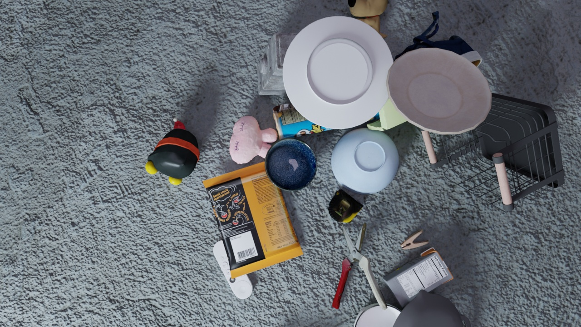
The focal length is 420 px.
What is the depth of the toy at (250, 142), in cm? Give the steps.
Edges: (230, 139), (276, 139)
Actual span ≈ 10.4 cm
Apparent span = 276 - 230 = 46 px
Depth = focal length × actual span / apparent span = 420 × 10.4 / 46 = 95.0 cm
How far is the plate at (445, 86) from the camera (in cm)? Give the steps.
Edges: (388, 92), (491, 92)
Actual span ≈ 18.7 cm
Apparent span = 491 - 388 = 103 px
Depth = focal length × actual span / apparent span = 420 × 18.7 / 103 = 76.3 cm
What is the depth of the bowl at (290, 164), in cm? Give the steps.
Edges: (289, 138), (289, 190)
Actual span ≈ 11.4 cm
Apparent span = 190 - 138 = 52 px
Depth = focal length × actual span / apparent span = 420 × 11.4 / 52 = 92.1 cm
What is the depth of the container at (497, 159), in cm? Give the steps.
Edges: (431, 165), (562, 164)
Actual span ≈ 25.0 cm
Apparent span = √((562 - 431)² + (165 - 164)²) = 131 px
Depth = focal length × actual span / apparent span = 420 × 25.0 / 131 = 80.2 cm
